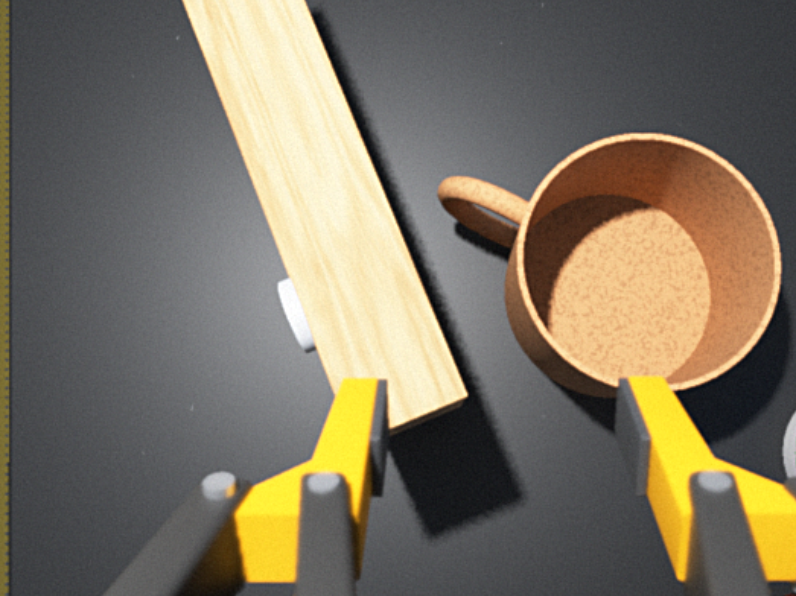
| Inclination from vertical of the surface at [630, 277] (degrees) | 90 |
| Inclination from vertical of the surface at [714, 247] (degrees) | 1 |
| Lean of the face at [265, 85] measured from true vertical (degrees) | 90 |
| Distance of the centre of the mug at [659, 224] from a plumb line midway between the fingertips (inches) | 3.4 |
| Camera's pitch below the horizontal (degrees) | 81 |
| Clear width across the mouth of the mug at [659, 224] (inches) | 3.7 |
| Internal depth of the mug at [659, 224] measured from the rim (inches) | 3.3 |
